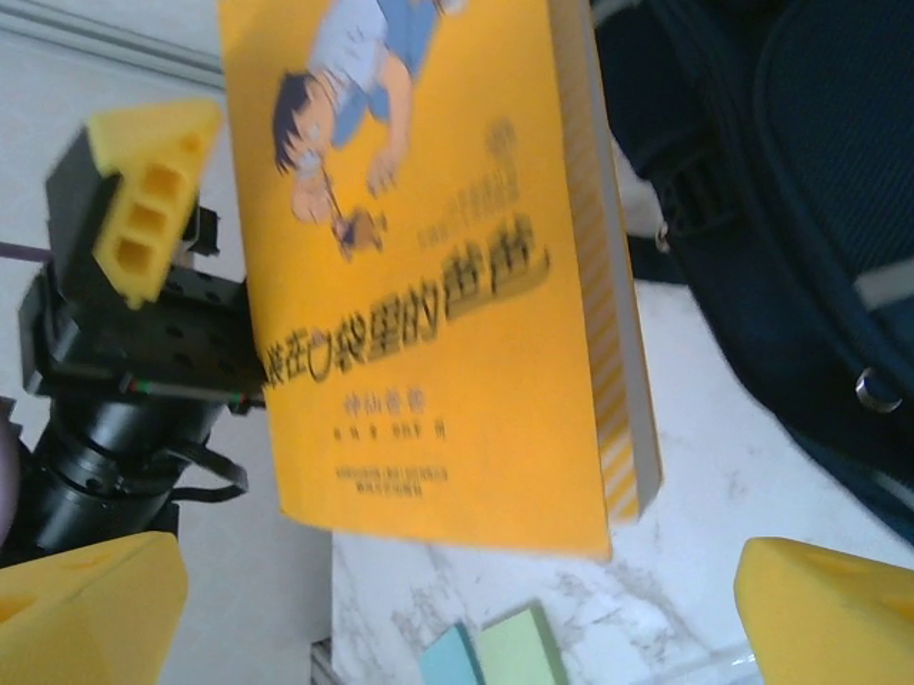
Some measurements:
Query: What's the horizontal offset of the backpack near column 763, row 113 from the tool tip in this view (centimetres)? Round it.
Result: right: 10
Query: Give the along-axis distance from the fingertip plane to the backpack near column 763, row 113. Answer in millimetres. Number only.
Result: 134
